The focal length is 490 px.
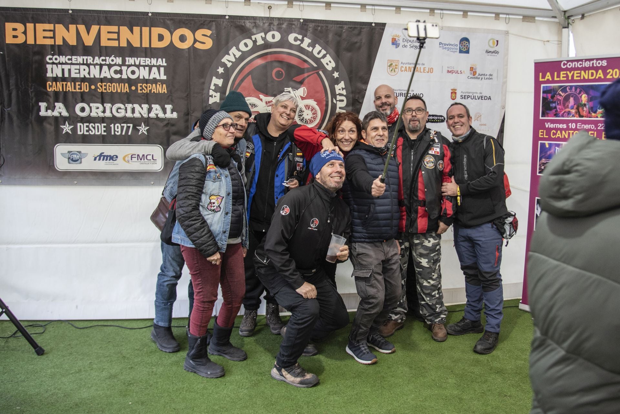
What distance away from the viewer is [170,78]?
12.5 ft

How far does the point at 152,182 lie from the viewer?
3881mm

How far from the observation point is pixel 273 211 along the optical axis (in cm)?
346

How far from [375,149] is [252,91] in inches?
47.8

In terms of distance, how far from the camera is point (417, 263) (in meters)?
3.64

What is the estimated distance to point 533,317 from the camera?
133 cm

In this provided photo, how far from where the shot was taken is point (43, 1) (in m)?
3.65

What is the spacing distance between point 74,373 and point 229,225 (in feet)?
4.37

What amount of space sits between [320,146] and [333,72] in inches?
36.5

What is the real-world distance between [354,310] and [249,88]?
2.04 meters

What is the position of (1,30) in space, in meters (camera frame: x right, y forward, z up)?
(-2.30, 3.67, 1.31)

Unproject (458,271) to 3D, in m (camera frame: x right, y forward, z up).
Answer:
(1.31, 4.34, -0.57)

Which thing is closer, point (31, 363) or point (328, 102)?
point (31, 363)

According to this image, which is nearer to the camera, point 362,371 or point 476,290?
point 362,371

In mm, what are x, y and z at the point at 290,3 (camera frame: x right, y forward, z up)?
(-149, 3812, 1578)

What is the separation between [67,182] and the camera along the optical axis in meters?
3.83

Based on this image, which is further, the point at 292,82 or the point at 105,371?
the point at 292,82

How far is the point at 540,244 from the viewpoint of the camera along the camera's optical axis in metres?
1.26

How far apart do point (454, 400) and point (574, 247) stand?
1.90 metres

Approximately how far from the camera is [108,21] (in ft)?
12.2

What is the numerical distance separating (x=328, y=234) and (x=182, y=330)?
1507mm
